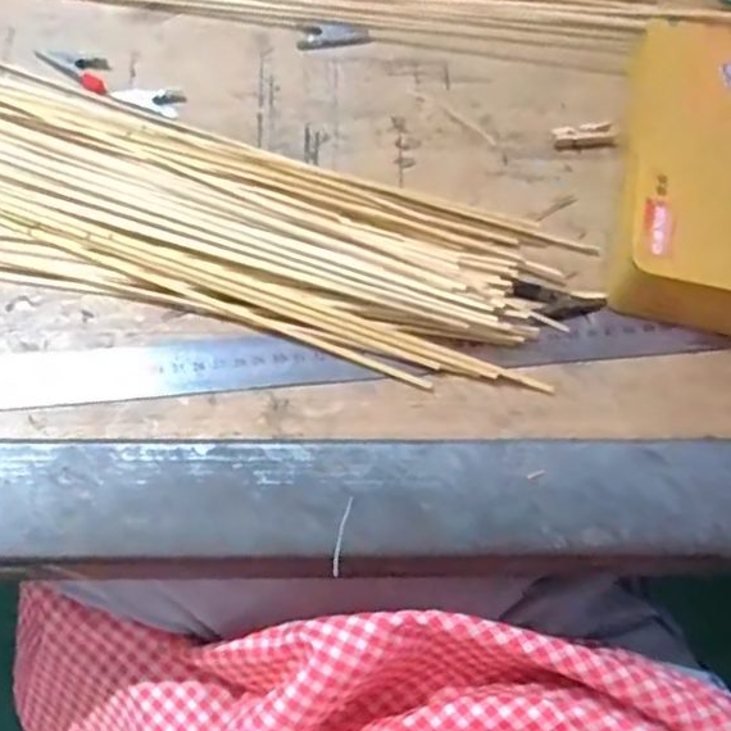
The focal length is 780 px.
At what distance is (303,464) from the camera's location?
0.37 m

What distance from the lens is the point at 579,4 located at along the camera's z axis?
0.50m

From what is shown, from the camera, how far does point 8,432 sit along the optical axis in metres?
0.36

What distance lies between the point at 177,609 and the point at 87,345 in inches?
5.72

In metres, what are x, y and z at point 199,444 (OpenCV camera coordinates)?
(-0.079, 0.039, 0.367)

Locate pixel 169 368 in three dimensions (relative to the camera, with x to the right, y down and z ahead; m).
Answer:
(-0.097, 0.003, 0.386)

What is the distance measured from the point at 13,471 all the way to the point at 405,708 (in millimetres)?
237

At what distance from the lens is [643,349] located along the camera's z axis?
409 mm

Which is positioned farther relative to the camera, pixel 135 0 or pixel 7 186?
pixel 135 0

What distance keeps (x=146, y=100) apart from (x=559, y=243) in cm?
24.4

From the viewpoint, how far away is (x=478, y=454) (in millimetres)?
373

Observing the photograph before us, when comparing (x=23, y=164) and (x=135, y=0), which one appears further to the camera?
(x=135, y=0)

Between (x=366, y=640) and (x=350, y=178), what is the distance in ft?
0.80

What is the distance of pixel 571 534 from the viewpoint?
36.1cm

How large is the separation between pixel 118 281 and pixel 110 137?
85mm

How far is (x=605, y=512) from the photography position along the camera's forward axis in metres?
0.37

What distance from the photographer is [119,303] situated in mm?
399

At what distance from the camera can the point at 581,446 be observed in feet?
1.23

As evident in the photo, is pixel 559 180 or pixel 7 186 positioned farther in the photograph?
pixel 559 180

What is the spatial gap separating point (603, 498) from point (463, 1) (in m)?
0.31

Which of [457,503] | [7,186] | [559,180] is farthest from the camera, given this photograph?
[559,180]

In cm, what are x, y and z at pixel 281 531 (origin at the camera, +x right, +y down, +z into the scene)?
(-3.8, 7.6, 34.8)

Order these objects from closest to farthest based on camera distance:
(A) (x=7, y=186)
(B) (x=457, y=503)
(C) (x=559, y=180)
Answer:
(B) (x=457, y=503)
(A) (x=7, y=186)
(C) (x=559, y=180)
